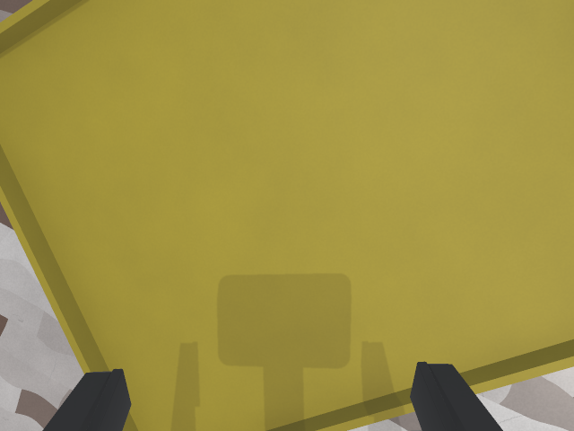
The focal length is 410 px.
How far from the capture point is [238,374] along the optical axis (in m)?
0.17

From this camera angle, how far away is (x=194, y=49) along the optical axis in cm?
15.1

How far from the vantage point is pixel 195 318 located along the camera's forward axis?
0.546 ft

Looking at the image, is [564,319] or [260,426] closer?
[564,319]

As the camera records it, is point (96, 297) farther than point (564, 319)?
Yes

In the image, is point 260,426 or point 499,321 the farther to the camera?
point 260,426

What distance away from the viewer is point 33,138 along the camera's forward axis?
0.17m

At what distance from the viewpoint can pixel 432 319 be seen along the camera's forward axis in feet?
0.48

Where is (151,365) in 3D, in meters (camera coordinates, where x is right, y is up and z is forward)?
(-0.058, -0.064, 0.174)

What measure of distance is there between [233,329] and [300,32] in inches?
4.54

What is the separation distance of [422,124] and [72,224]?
0.14 meters

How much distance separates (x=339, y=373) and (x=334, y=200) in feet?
0.22

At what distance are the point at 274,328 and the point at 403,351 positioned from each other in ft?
0.16

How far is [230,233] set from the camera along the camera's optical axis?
158mm

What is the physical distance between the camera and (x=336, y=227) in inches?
5.90

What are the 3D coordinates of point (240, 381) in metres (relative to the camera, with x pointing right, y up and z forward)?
(-0.019, -0.068, 0.166)

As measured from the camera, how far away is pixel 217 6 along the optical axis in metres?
0.15
